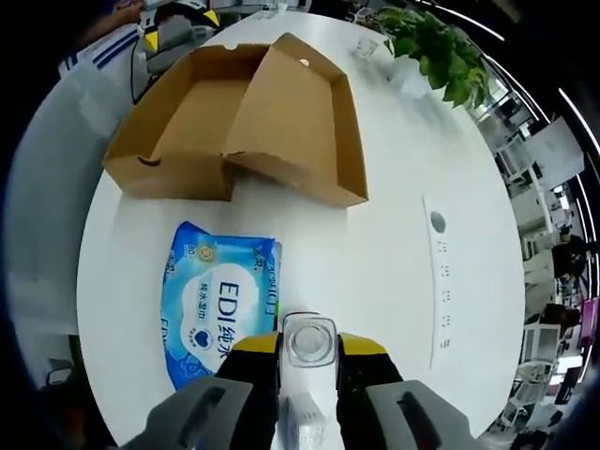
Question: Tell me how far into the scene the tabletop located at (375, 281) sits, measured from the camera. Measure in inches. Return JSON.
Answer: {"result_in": 9.5}

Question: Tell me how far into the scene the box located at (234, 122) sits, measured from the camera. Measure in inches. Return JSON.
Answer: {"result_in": 5.9}

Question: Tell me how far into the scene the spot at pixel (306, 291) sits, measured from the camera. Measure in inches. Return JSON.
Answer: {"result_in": 8.6}

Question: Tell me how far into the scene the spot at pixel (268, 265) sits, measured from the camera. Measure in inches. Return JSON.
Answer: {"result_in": 7.0}

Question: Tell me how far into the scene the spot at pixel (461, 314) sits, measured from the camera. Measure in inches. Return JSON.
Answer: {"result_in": 10.5}

